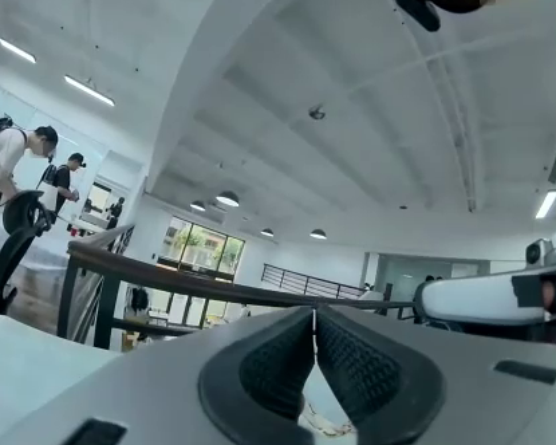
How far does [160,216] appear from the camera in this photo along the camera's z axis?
6.83 metres

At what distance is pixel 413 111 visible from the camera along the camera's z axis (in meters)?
2.31

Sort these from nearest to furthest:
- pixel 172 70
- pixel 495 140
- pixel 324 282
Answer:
pixel 495 140
pixel 172 70
pixel 324 282

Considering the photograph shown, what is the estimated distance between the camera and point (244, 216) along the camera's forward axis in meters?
7.57

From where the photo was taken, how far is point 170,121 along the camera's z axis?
6.105ft

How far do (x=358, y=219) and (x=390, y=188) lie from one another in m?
1.84

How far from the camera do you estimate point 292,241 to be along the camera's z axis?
760.5 centimetres

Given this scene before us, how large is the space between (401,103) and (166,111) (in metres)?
2.95

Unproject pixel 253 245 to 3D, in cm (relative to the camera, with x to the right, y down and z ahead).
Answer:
(-92.7, 89.4, 778.4)

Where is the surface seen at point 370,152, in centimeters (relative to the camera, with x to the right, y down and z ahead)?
(184.5, -144.2, 366.9)

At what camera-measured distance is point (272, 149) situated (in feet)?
15.40

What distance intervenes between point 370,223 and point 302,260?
2746 millimetres

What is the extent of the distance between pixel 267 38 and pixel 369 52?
131.4 cm

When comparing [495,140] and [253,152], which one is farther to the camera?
[253,152]

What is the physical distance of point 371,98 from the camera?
242.3 centimetres

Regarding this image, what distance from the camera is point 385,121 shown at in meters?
2.74

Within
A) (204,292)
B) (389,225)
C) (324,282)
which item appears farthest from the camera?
(324,282)

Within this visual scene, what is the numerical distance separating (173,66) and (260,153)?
2.74 meters

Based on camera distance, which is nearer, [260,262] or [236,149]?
[236,149]

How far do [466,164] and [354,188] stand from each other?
120.01 inches

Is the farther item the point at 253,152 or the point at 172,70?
the point at 253,152

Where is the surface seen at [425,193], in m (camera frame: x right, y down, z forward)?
(3.755, -0.730, 4.303)

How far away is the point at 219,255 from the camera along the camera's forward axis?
297.96 inches
